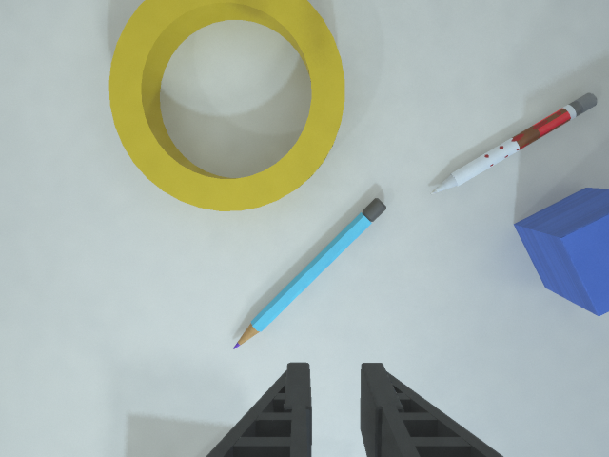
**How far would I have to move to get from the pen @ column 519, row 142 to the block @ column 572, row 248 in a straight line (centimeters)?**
6.0 cm.

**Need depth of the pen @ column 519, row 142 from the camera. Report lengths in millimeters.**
224 mm.

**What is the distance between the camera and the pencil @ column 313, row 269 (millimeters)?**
235 mm.

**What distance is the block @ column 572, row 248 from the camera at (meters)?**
0.188 m.

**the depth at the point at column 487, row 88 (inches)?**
9.0 in.

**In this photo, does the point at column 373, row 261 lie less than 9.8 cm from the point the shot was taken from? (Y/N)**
N.

